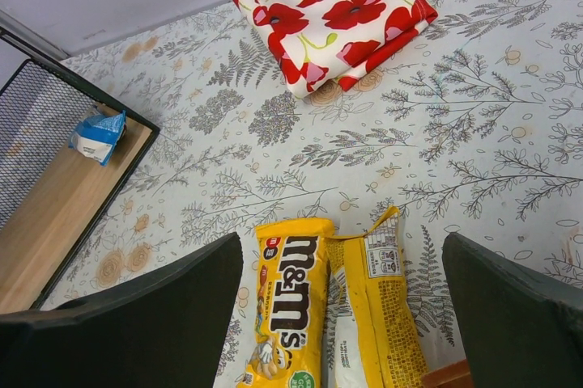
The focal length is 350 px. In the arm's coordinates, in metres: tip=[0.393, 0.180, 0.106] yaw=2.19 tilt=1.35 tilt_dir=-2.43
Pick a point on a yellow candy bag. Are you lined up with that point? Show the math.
Yellow candy bag: pixel (283, 365)
Going straight down, the gripper lands at: (393, 278)
Error right in the image: about -0.074 m
Error up in the image: about -0.048 m
Image right, in the arm's axes = (cos(yaw), sin(yaw)) = (cos(2.19), sin(2.19)) = (-0.580, 0.814)
Image up, in the arm's axes = (-sin(yaw), cos(yaw)) = (-0.814, -0.580)
Move = error right * image right + error up * image up = -0.074 * (-0.580, 0.814) + (-0.048) * (-0.814, -0.580) = (0.082, -0.032) m
Goal = tip + move = (0.393, 0.180) + (0.082, -0.032) = (0.475, 0.148) m
Length of the move = sqrt(0.082^2 + (-0.032)^2) = 0.088 m
Lined up (within 0.02 m)? 0.088 >= 0.02, so no
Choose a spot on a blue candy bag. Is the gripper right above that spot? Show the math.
Blue candy bag: pixel (95, 135)
Going straight down, the gripper lands at: (393, 278)
Error right in the image: about -0.327 m
Error up in the image: about 0.188 m
Image right, in the arm's axes = (cos(yaw), sin(yaw)) = (cos(2.19), sin(2.19)) = (-0.580, 0.814)
Image up, in the arm's axes = (-sin(yaw), cos(yaw)) = (-0.814, -0.580)
Move = error right * image right + error up * image up = -0.327 * (-0.580, 0.814) + 0.188 * (-0.814, -0.580) = (0.037, -0.375) m
Goal = tip + move = (0.393, 0.180) + (0.037, -0.375) = (0.430, -0.195) m
Length of the move = sqrt(0.037^2 + (-0.375)^2) = 0.377 m
Lined up (within 0.02 m)? 0.377 >= 0.02, so no
